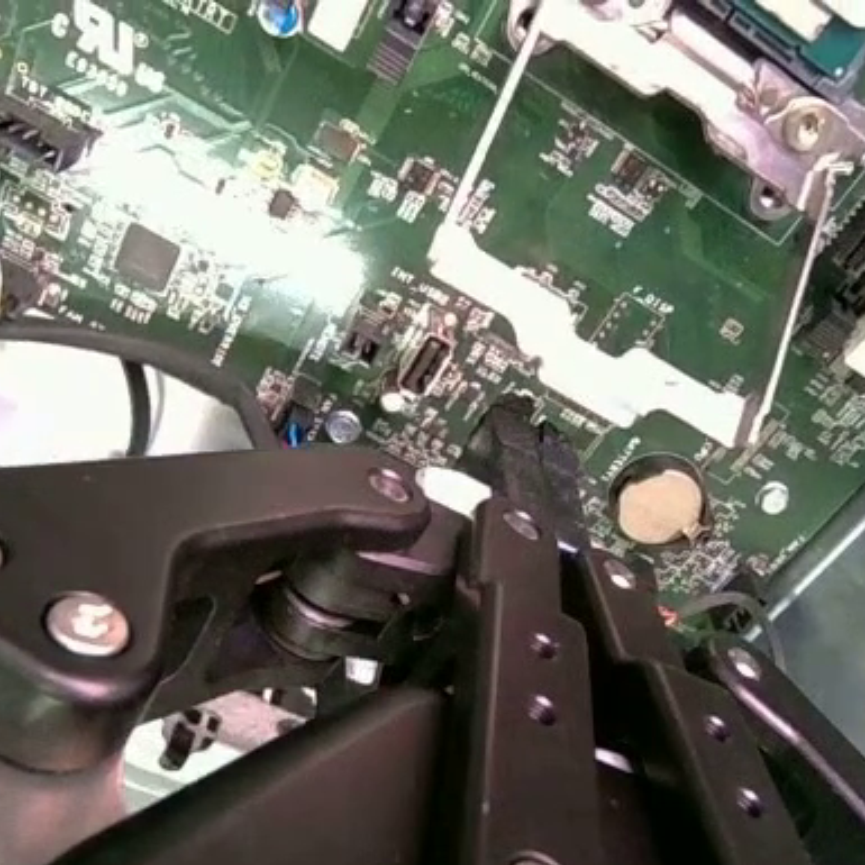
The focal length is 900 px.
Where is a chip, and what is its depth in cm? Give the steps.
Pixel: (147, 257)
Endpoints: (119, 245), (171, 271)
Size in pixels = √((171 - 119)² + (271 - 245)²) = 58 px
Physical size ≈ 1.1 cm
Distance from the camera = focal length × physical size / size in pixels = 900 × 1.1 / 58 = 17.1 cm
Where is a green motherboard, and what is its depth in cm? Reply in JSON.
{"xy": [221, 185], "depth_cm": 17.2}
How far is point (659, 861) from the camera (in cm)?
8.3
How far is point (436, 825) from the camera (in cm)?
7.1
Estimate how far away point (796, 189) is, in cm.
16.9
